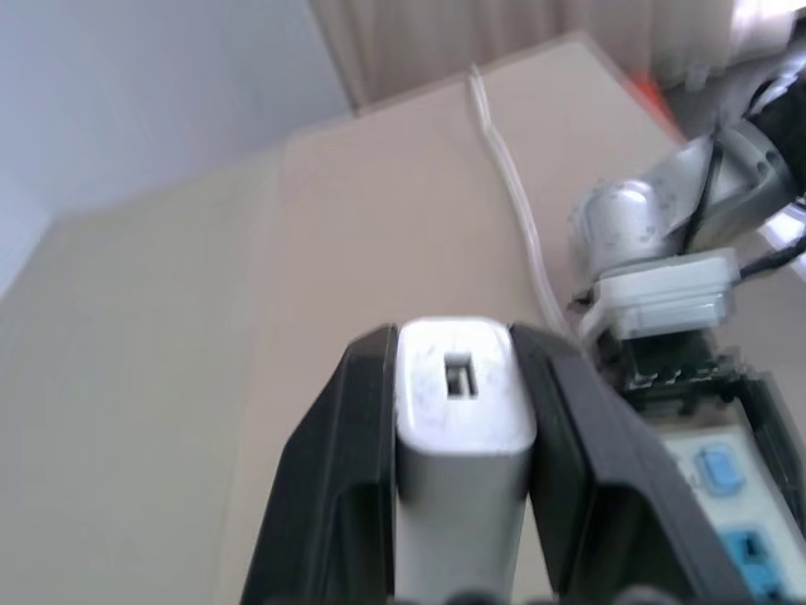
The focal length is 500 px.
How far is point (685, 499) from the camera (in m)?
0.061
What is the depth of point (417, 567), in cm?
8.7
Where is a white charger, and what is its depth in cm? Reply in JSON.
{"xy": [466, 416], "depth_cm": 7.4}
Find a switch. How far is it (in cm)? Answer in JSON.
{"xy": [720, 469], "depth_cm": 22.0}
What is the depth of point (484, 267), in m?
0.387
